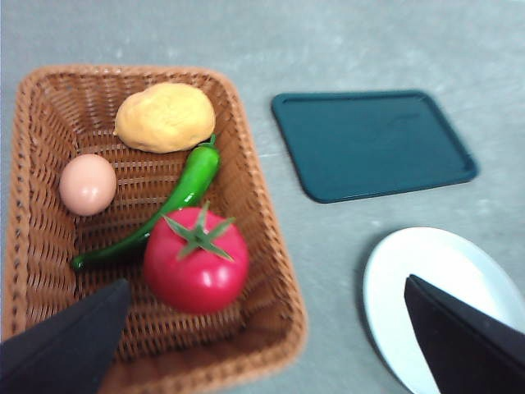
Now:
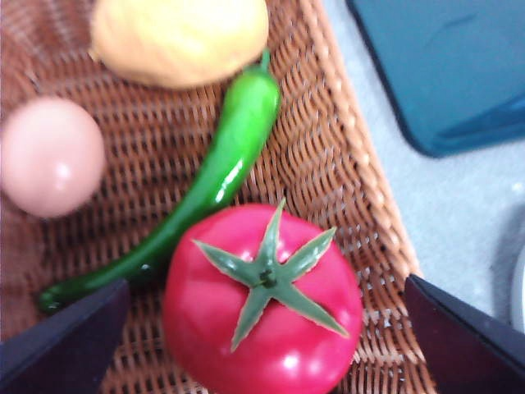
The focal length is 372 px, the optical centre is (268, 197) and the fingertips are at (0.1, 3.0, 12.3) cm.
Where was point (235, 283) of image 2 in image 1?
[181, 239]
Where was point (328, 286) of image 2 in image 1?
[229, 244]
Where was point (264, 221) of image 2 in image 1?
[198, 213]
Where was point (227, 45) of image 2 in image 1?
[189, 131]
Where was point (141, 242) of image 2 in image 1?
[132, 233]
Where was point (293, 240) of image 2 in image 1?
[213, 223]
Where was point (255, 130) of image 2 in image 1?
[203, 175]
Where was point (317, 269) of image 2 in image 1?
[225, 237]
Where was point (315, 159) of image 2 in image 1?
[237, 194]
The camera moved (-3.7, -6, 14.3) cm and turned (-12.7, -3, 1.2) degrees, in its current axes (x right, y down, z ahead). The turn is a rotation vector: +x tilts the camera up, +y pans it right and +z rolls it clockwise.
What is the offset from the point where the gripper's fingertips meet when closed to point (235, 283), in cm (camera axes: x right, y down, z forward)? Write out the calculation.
In image 1: (181, 239)
Lens distortion: small
Corrected for the turn = (181, 239) rotated by (12.7, 3, -1.2) degrees = (201, 158)
Shift in y = 158 - 283 = -125 px
Pixels from centre = 158 - 197 = -39 px
Depth = (focal length * move down - pixels from centre * move ahead) / shift = (372 * (-6) - (-39) * 14.3) / (-125) = (-2232 - (-557.7)) / (-125) = -1674.3 / (-125) = 13.4 cm
Right of the camera = (x - centre x) * depth / focal length = (235 - 268) * 13.4 / 372 = -1.2 cm
Down from the camera = (y - centre y) * depth / focal length = (283 - 197) * 13.4 / 372 = 3.1 cm
Offset = (right, down, depth) - fingertips = (-1.2, 3.1, 13.4) - (0.1, 3.0, 12.3) = (-1.3, 0.1, 1.1) cm
Would the fingertips close on that exact spot? maybe
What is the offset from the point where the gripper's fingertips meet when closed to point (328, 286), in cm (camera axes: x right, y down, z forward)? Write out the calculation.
In image 1: (229, 244)
Lens distortion: small
Corrected for the turn = (229, 244) rotated by (12.7, 3, -1.2) degrees = (249, 162)
Shift in y = 162 - 286 = -124 px
Pixels from centre = 162 - 197 = -35 px
Depth = (focal length * move down - pixels from centre * move ahead) / shift = (372 * (-6) - (-35) * 14.3) / (-124) = (-2232 - (-500.5)) / (-124) = -1731.5 / (-124) = 14.0 cm
Right of the camera = (x - centre x) * depth / focal length = (328 - 268) * 14.0 / 372 = 2.3 cm
Down from the camera = (y - centre y) * depth / focal length = (286 - 197) * 14.0 / 372 = 3.3 cm
Offset = (right, down, depth) - fingertips = (2.3, 3.3, 14.0) - (0.1, 3.0, 12.3) = (2.2, 0.3, 1.7) cm
Would the fingertips close on that exact spot? maybe
